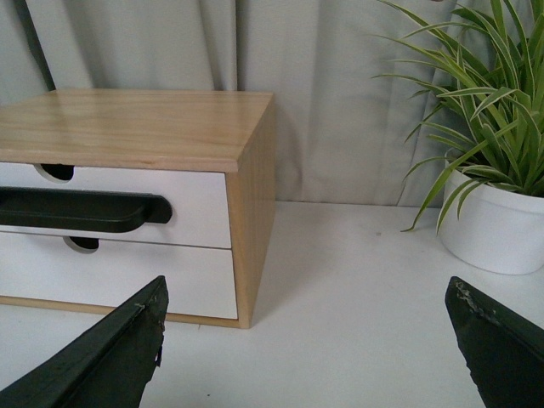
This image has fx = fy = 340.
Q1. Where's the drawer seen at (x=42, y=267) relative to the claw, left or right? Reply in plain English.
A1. From what I can see, left.

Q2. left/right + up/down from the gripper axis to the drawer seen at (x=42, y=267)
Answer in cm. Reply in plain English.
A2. Move the gripper 26.9 cm left and 17.9 cm down.

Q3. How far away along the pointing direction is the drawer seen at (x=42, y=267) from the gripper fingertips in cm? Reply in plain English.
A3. About 21.9 cm, forward only.

